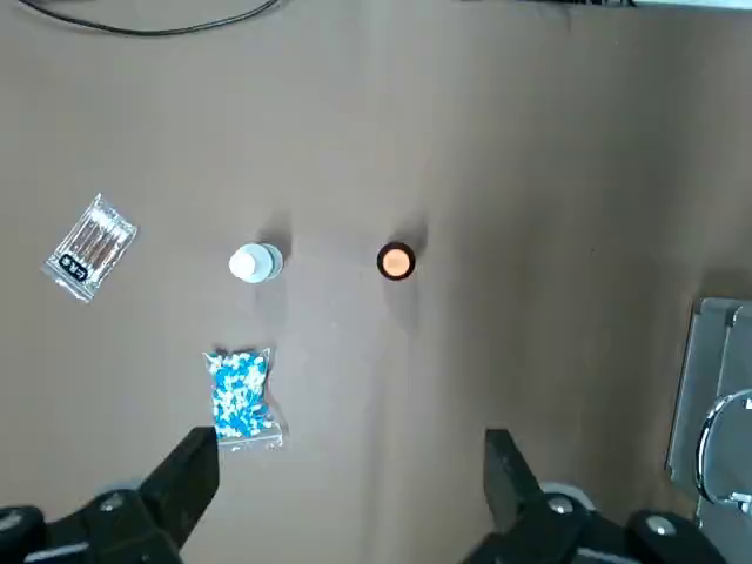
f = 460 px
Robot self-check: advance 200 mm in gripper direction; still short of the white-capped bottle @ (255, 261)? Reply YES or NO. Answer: YES
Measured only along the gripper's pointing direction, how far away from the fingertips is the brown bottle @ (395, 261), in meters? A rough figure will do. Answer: ~0.35 m
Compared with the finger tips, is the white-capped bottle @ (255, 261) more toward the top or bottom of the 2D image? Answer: top
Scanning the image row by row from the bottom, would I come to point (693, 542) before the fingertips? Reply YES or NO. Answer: YES
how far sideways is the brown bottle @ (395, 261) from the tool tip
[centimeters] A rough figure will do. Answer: right 2 cm
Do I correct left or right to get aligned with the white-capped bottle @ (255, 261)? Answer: left
